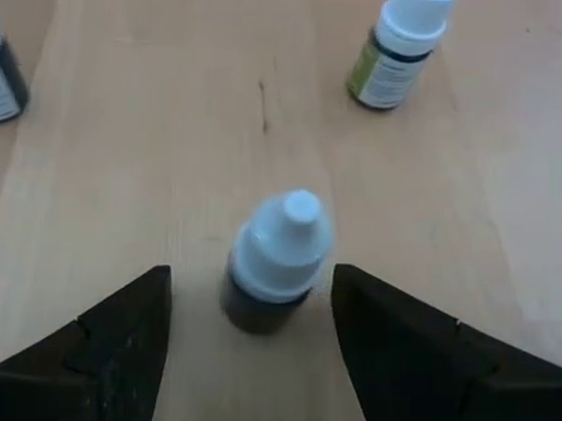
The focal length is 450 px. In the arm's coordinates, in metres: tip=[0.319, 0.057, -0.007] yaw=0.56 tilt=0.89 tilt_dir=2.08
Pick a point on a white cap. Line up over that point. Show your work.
White cap: pixel (274, 261)
Where the gripper would land: (257, 284)
Gap right in the picture ≈ -0.002 m
Gap up in the picture ≈ -0.007 m, after correcting for the viewing angle (in raw pixels, the point is above the landing spot)
Picture right, in the arm's axes = (cos(yaw), sin(yaw)) = (cos(0.56), sin(0.56)) = (0.847, 0.531)
Picture up, in the arm's axes = (-sin(yaw), cos(yaw)) = (-0.531, 0.847)
Move = gap right × picture right + gap up × picture up = -0.002 × (0.847, 0.531) + (-0.007) × (-0.531, 0.847) = (0.002, -0.007) m
Target = tip + move = (0.319, 0.057) + (0.002, -0.007) = (0.321, 0.050) m
Length of the move = √(0.002² + (-0.007)²) = 0.007 m
Lined up before the move (within 0.02 m)? 0.007 < 0.02, so yes
